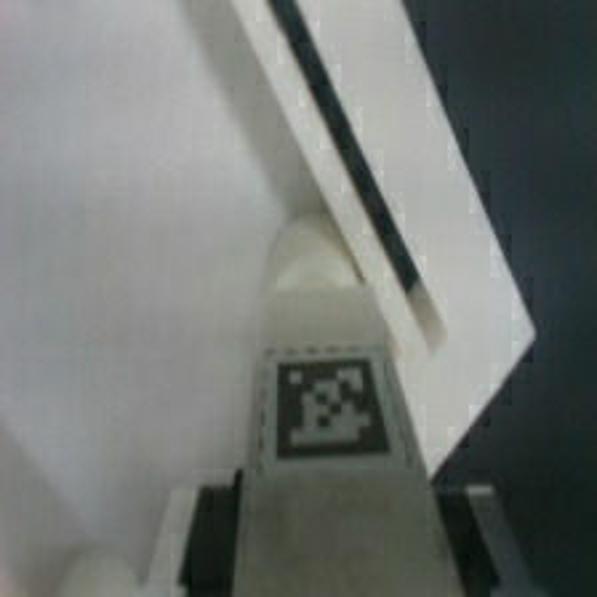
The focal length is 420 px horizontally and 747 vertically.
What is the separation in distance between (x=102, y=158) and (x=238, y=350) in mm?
57

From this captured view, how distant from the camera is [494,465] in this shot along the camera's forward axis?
0.560 feet

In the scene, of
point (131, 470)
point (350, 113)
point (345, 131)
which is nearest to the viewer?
point (350, 113)

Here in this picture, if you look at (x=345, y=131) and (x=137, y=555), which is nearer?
(x=345, y=131)

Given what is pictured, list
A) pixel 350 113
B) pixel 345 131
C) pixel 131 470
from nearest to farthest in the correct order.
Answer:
pixel 350 113
pixel 345 131
pixel 131 470

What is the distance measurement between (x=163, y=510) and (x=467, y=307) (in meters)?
0.12

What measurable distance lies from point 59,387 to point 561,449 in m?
0.19

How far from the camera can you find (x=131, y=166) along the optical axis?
139 mm

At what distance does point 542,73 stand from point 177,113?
0.12 meters

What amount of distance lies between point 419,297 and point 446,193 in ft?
0.06

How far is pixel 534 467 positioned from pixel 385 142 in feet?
0.36

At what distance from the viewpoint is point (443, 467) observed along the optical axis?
170 millimetres

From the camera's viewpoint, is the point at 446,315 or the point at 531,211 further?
the point at 531,211

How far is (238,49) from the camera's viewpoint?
13.3 cm

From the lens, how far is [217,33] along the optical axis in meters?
0.13

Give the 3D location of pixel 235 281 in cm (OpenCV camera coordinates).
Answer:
(-2.4, -0.3, 14.8)

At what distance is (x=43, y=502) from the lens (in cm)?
16.2

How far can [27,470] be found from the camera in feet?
0.52

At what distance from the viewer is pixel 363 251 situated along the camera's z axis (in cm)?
12.1

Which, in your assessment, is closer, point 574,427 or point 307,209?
point 307,209

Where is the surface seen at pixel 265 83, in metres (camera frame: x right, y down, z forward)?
(-0.012, -0.038, 0.135)

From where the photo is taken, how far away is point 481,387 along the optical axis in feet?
0.43

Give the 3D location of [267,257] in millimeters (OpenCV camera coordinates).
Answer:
(-12, -7, 143)
